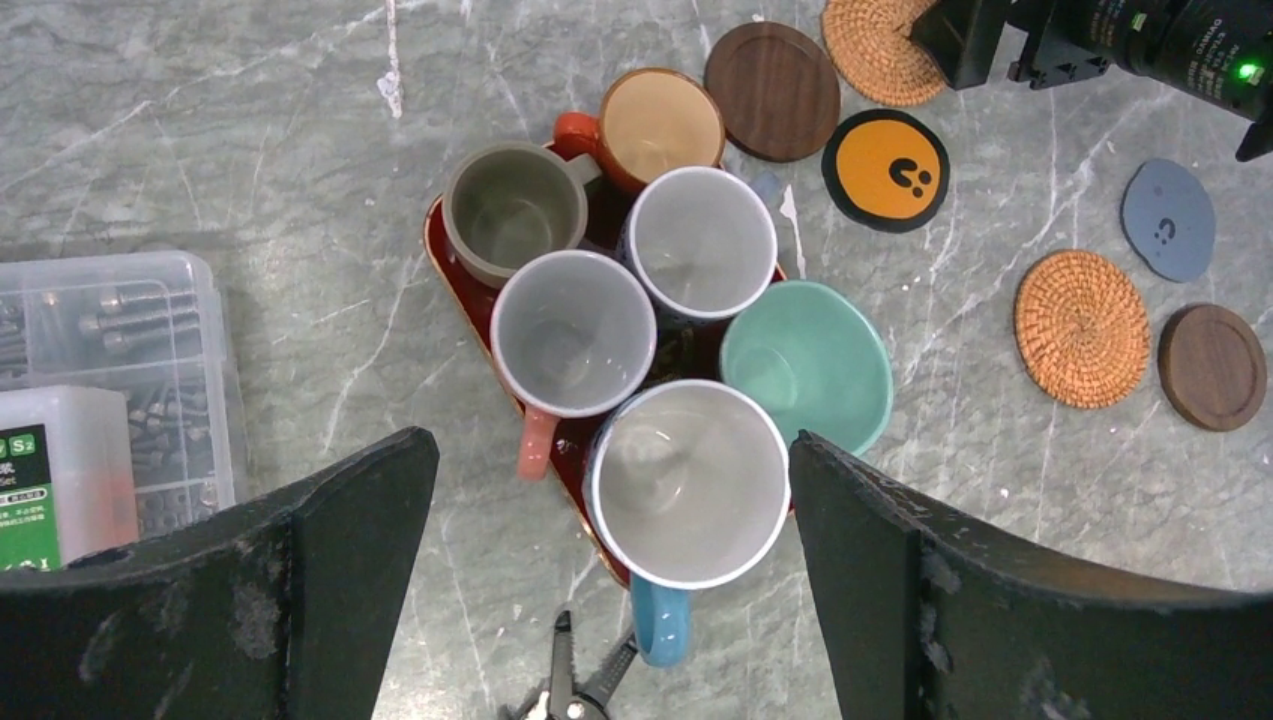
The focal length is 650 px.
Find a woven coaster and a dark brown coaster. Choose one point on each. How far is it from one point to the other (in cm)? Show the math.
Woven coaster: at (1080, 308), depth ≈ 43.3 cm
Dark brown coaster: at (1213, 366), depth ≈ 45.3 cm
Difference across the image ≈ 11.6 cm
Depth difference = 45.3 − 43.3 = 2.0 cm
Distance = √(difference across the image² + depth difference²) = √(11.6² + 2.0²) = 11.8 cm
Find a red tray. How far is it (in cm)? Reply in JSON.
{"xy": [686, 356], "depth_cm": 36.9}
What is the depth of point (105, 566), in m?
0.07
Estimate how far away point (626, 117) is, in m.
0.32
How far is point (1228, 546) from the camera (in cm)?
44.5
